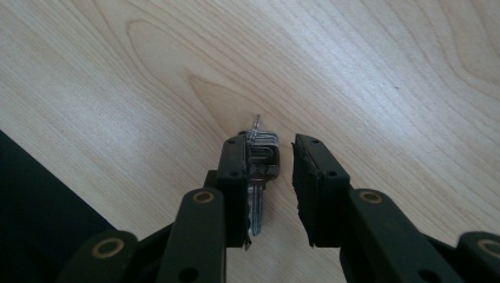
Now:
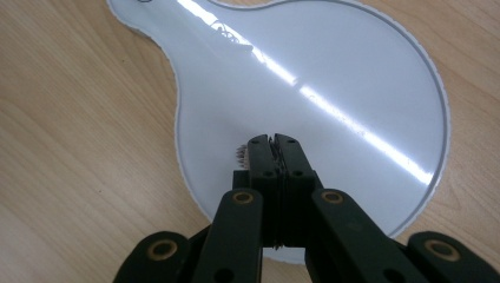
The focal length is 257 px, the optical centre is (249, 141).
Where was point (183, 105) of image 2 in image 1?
out of view
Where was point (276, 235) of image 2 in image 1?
on the gripper
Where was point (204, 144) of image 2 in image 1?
out of view
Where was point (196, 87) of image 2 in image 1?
out of view
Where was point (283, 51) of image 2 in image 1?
out of view
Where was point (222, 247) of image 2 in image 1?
on the gripper
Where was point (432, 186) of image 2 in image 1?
out of view
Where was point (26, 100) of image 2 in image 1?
out of view
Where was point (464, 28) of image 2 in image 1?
out of view
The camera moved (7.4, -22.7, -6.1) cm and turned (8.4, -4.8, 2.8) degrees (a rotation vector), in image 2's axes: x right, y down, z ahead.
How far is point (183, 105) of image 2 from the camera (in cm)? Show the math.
In image 1: out of view, so can't triangulate
Depth by eye: about 17.4 cm
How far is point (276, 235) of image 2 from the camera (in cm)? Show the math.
In image 1: it moves with the camera, so can't triangulate
Depth by eye: about 8.6 cm
